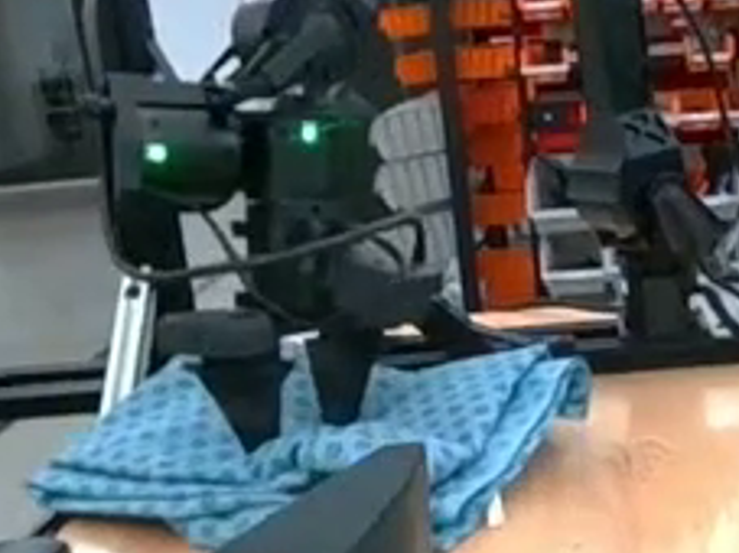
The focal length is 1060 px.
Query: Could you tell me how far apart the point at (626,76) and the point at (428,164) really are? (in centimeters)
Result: Approx. 217.1 cm.
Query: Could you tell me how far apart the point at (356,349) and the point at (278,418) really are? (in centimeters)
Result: Approx. 7.6 cm.
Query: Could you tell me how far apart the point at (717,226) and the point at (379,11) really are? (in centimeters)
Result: Approx. 28.7 cm.
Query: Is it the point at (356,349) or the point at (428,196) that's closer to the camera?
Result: The point at (356,349).
